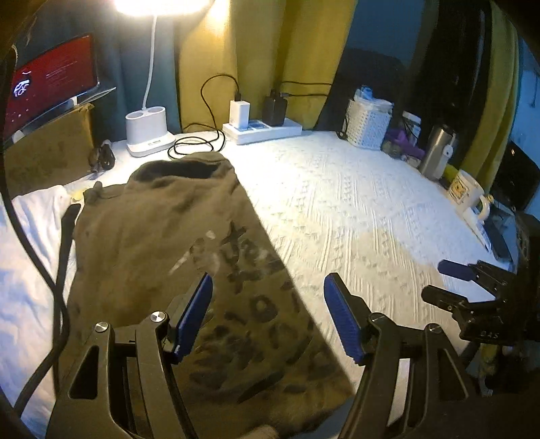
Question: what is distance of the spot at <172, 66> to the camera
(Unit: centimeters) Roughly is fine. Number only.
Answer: 29

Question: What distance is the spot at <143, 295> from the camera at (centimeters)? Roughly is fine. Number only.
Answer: 15

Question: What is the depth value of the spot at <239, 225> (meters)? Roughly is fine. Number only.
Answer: 0.22

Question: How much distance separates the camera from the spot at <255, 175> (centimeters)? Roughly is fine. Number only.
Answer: 33

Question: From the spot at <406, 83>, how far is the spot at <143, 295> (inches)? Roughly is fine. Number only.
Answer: 30

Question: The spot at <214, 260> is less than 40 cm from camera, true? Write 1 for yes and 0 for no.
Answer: 1

